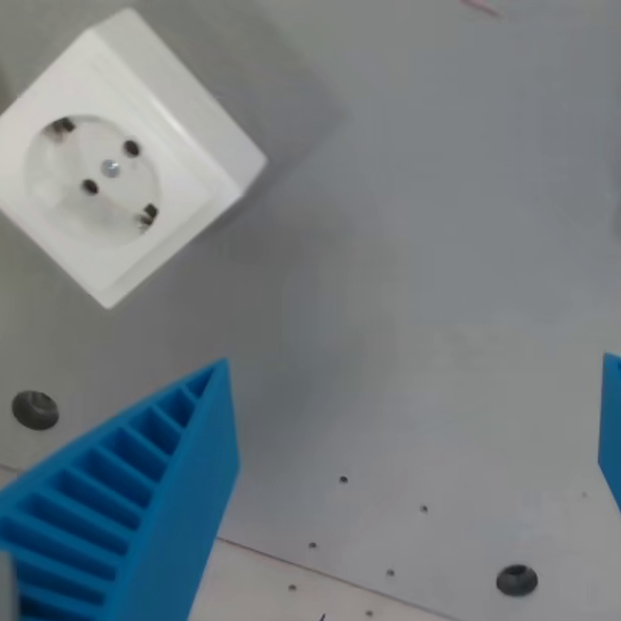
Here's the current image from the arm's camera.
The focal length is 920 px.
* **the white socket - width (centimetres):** 7.3
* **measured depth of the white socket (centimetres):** 29.0
